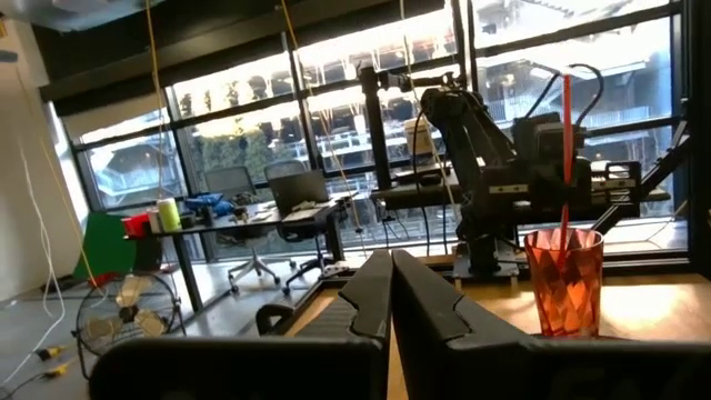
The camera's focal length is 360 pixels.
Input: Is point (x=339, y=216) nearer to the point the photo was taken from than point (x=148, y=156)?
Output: Yes
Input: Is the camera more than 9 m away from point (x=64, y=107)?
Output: No
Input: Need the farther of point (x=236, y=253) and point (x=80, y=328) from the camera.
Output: Point (x=236, y=253)
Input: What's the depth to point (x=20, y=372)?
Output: 2.40 m
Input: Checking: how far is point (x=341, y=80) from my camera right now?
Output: 3.41 m
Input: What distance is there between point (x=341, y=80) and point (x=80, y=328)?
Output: 2.78 m
